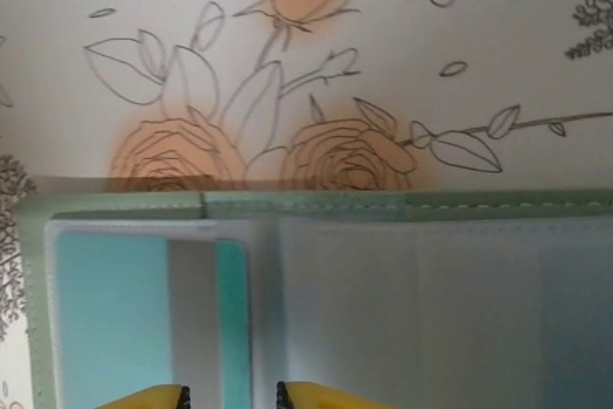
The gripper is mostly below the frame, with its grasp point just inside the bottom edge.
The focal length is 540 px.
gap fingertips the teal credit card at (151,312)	3.9cm.
